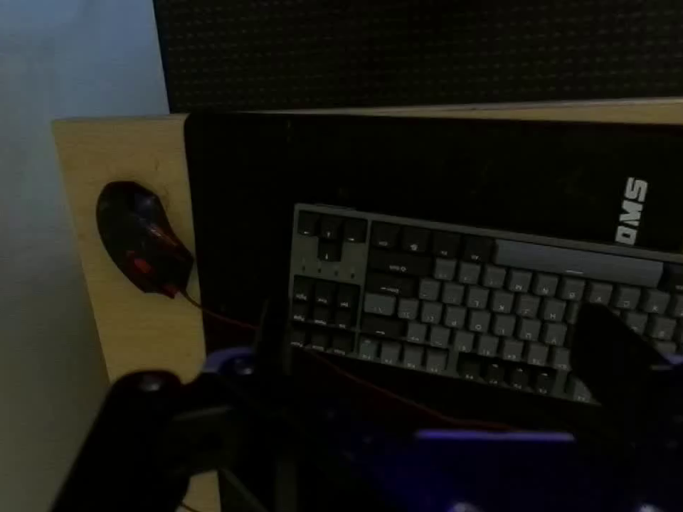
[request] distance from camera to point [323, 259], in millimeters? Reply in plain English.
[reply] It's roughly 443 mm from the lens.
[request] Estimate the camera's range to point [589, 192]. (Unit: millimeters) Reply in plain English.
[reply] 395 mm, roughly.
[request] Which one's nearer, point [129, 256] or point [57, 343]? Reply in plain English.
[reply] Point [129, 256] is closer to the camera.
